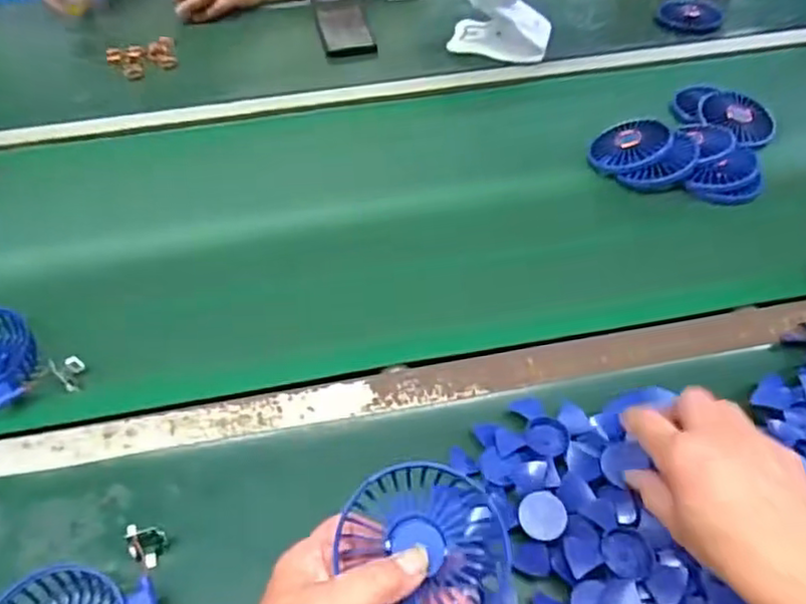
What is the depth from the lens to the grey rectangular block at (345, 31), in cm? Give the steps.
Edges: (316, 4), (376, 52)
Real span parallel to the image plane ~ 11.4 cm
Span in the image = sqrt((376 - 316)**2 + (52 - 4)**2) = 77 px
Focal length ~ 640 px
Distance = focal length * real span / span in the image = 640 * 11.4 / 77 = 94.8 cm
